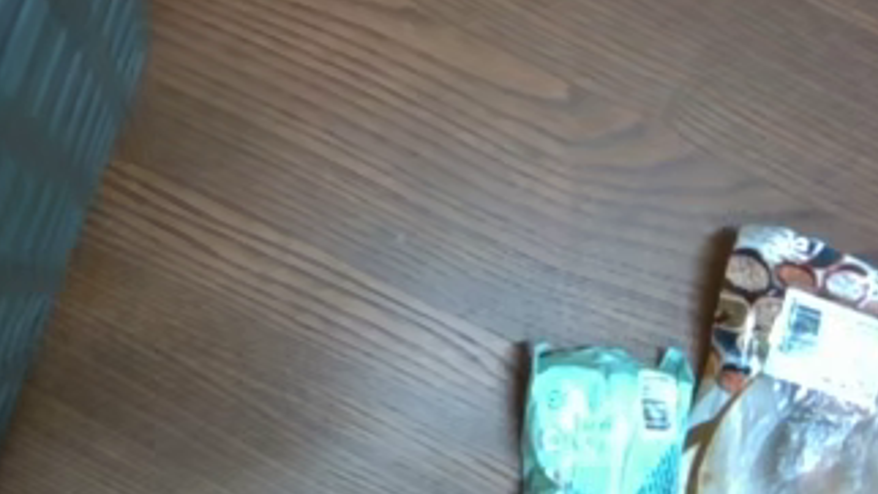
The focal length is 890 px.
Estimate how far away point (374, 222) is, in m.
0.411
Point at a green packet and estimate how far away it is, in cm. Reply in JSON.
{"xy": [609, 402], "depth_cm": 39.1}
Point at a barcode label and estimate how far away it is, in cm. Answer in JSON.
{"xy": [827, 358], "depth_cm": 38.5}
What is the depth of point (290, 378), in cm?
40.8
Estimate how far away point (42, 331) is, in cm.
38.8
